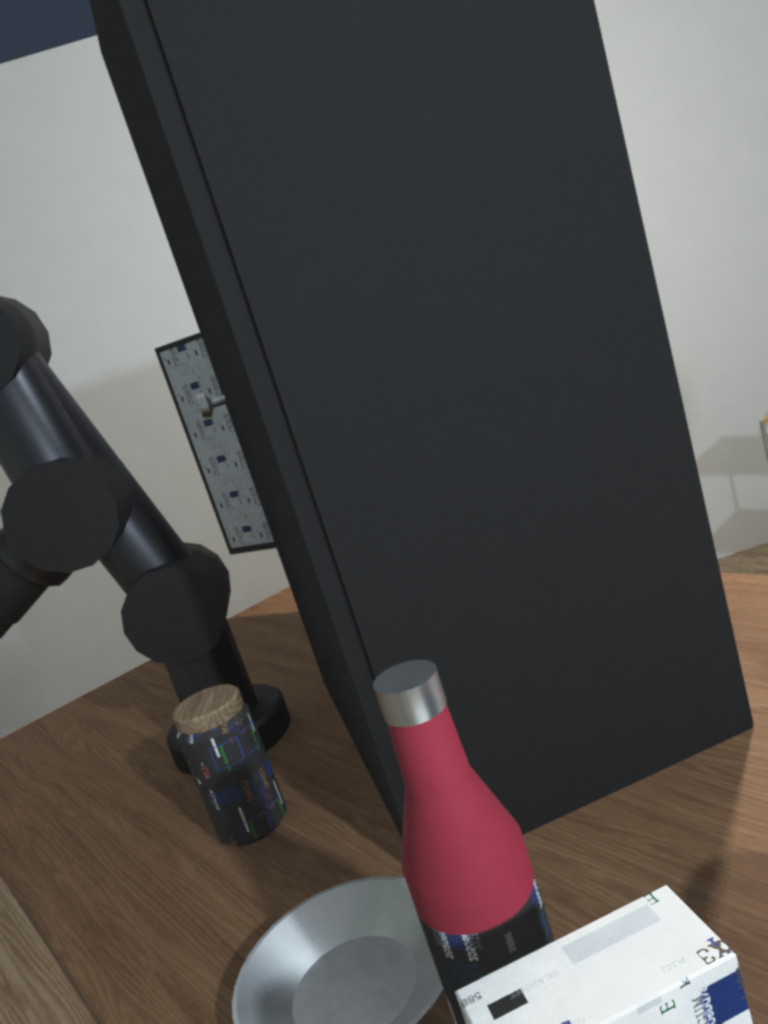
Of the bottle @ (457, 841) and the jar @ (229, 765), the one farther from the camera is the jar.
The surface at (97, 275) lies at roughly 285.0 cm from the camera.
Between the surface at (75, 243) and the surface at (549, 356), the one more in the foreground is the surface at (549, 356).
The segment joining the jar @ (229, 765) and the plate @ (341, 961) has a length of 19.3 cm.
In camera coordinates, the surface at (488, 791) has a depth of 37.8 cm.
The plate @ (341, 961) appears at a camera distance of 52.3 cm.
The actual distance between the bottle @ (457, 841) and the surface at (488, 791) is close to 2.9 cm.
